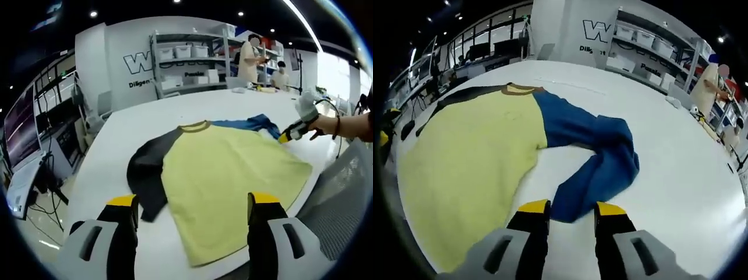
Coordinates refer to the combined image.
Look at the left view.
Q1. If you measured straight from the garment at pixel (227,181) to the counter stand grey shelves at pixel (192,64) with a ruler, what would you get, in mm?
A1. About 2984 millimeters apart.

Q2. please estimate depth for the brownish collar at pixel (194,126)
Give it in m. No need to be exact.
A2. It's about 0.49 meters away.

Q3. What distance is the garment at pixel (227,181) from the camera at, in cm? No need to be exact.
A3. It's roughly 25 centimeters from the lens.

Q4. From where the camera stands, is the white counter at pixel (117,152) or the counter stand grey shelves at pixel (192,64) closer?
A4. The white counter is closer to the camera.

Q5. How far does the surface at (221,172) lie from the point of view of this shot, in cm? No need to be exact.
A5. Close to 27 centimeters.

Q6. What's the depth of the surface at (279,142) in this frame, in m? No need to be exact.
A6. I'd say 0.34 meters.

